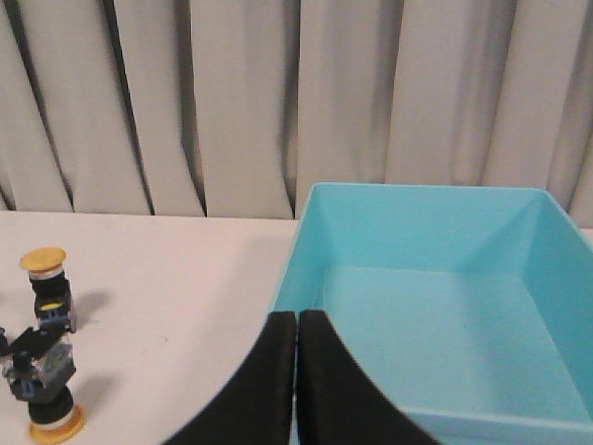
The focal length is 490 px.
### does the yellow button seen at x=42, y=259 fall within 200 mm of gripper tips
Write 1 for yes and 0 for no.
0

